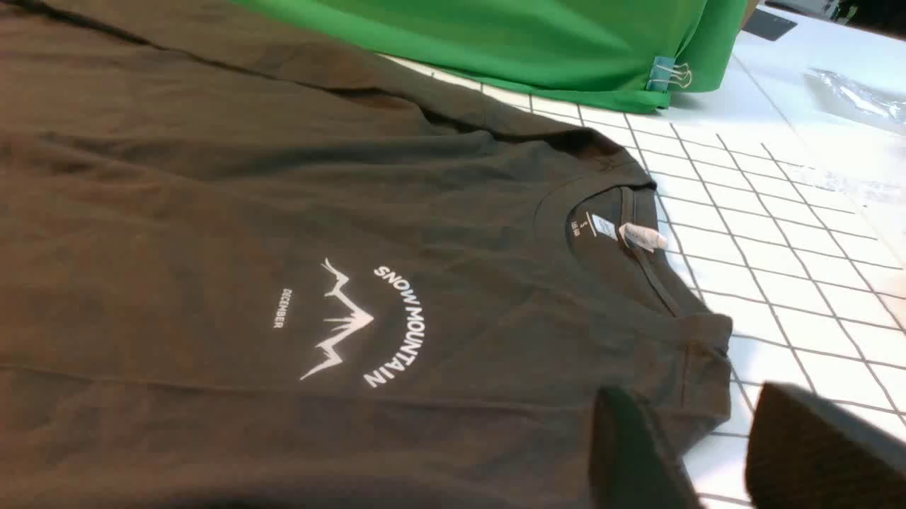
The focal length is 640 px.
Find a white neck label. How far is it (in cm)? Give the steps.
Pixel: (640, 237)
Edges: (619, 228), (667, 246)
Apparent size = sqrt((667 - 619)**2 + (246 - 228)**2) = 51 px
Physical size ~ 3.4 cm
Distance from the camera = focal length * physical size / apparent size = 640 * 3.4 / 51 = 42.7 cm
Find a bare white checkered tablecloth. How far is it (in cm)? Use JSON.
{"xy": [778, 268], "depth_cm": 45.5}
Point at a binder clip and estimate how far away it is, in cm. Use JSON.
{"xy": [668, 70], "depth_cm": 63.6}
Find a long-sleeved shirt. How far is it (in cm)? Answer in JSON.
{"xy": [213, 213], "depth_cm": 37.4}
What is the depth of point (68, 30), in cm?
52.3
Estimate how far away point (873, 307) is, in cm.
43.7
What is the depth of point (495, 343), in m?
0.337
